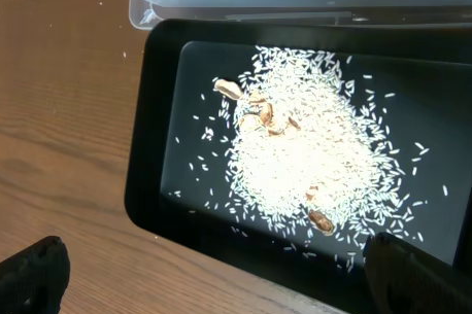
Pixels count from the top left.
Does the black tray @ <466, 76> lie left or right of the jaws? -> Looks like right.
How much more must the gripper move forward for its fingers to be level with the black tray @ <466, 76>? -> 14.4 centimeters along the approach axis.
